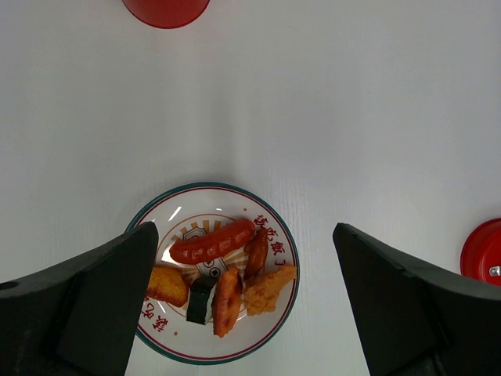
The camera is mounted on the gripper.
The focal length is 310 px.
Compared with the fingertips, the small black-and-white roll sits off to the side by 4.8 cm to the left.
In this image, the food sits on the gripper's left.
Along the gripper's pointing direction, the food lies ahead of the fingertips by 8.5 cm.
